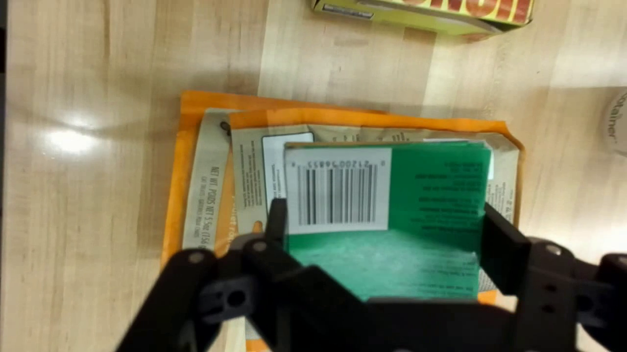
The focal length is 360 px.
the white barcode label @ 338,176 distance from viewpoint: 145 mm.
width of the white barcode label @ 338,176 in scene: 42 mm.
